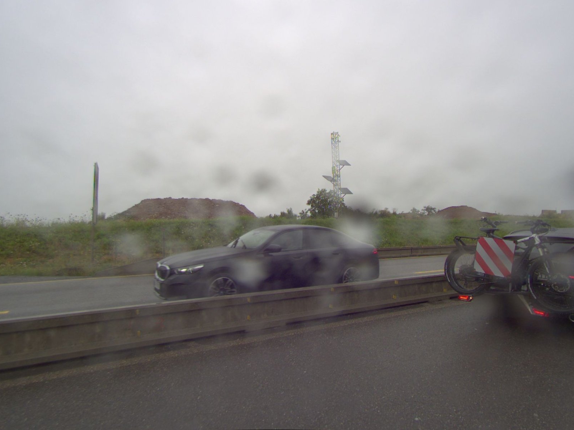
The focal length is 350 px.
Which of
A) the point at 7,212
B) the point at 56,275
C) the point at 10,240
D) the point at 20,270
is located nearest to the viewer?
the point at 56,275

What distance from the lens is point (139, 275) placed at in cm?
1051

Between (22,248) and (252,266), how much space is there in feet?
48.3

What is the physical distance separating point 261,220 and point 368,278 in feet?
57.7

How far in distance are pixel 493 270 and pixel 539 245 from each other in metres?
0.58

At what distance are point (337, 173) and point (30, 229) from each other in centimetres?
3084

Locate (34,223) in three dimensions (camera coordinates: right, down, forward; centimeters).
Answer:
(-1378, 41, 1883)

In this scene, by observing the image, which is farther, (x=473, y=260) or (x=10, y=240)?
(x=10, y=240)

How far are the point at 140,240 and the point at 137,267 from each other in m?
7.95

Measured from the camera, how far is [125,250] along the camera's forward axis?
17156 millimetres

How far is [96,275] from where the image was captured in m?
10.2

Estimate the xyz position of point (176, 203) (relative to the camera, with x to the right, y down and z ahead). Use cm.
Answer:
(-1017, -99, 3206)

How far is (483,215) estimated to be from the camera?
4.93m

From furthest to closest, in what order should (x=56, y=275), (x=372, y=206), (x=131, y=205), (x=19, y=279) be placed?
(x=372, y=206) > (x=131, y=205) > (x=56, y=275) > (x=19, y=279)

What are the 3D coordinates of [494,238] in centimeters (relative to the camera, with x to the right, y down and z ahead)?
(274, 29, 475)

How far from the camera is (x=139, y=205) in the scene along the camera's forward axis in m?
30.8

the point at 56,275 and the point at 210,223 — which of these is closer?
the point at 56,275

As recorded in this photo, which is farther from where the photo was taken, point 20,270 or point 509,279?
point 20,270

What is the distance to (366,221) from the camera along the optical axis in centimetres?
2808

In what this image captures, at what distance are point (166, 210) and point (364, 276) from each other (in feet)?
86.9

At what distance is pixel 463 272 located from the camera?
494 cm

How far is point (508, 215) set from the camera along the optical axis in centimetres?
468

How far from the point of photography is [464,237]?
501 centimetres
